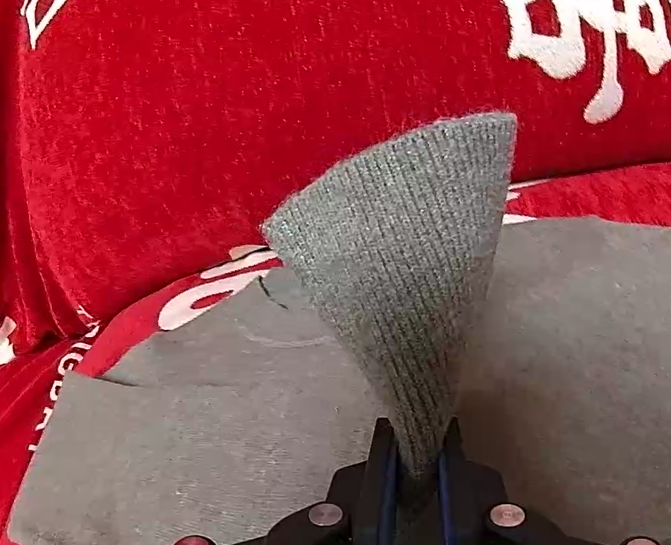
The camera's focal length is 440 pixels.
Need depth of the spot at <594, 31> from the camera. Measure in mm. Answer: Approximately 217 millimetres.
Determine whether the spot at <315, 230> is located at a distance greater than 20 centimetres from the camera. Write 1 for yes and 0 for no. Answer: 0
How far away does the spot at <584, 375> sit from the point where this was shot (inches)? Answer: Approximately 5.9 inches.
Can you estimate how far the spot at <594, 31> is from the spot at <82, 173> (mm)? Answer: Approximately 415 millimetres.
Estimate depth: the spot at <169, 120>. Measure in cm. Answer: Approximately 30.4 centimetres.
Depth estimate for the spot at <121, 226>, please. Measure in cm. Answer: Approximately 36.5 centimetres.
